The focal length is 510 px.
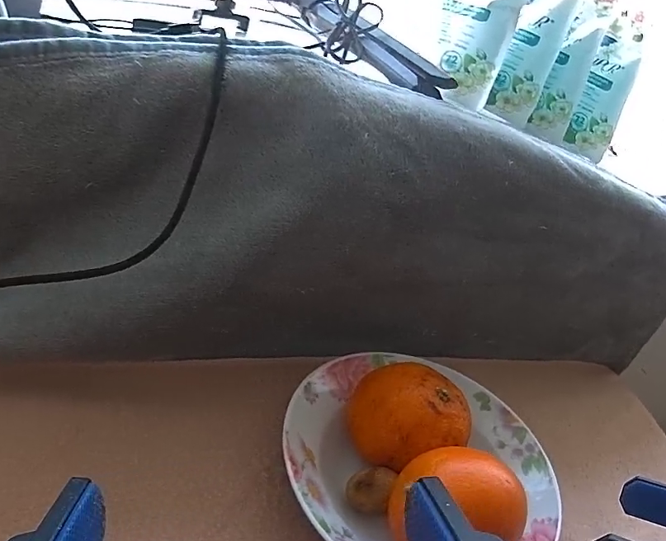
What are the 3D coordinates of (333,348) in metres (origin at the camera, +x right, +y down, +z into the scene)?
(0.001, 0.051, 0.334)

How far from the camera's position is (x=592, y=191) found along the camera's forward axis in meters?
0.341

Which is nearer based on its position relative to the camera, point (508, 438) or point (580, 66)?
point (508, 438)

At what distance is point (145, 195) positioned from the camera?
0.776 ft

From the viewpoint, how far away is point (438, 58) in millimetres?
476

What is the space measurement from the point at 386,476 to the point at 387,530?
0.098 ft

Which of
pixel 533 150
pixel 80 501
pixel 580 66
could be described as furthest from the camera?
pixel 580 66

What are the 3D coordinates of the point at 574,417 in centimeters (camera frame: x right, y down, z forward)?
(21.7, 11.9, 39.6)

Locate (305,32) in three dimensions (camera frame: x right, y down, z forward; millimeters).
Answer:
(-16, -197, 386)

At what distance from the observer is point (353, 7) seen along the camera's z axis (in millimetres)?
348

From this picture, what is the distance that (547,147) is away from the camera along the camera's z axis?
329 mm

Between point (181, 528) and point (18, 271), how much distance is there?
0.157m

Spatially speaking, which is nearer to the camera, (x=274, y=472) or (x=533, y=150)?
(x=274, y=472)

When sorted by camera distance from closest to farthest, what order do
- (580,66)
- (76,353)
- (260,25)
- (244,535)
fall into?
(244,535)
(76,353)
(580,66)
(260,25)

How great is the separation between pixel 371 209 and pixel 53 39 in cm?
17.9

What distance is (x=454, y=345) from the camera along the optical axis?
0.384 meters

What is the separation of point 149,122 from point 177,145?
0.018 m

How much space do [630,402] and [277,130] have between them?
1.456 feet

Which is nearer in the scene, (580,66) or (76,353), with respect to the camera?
(76,353)

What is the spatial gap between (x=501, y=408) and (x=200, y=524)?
0.710 ft

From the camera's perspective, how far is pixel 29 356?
24.1 centimetres

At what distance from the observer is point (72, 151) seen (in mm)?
207

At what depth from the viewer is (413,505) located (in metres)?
0.107
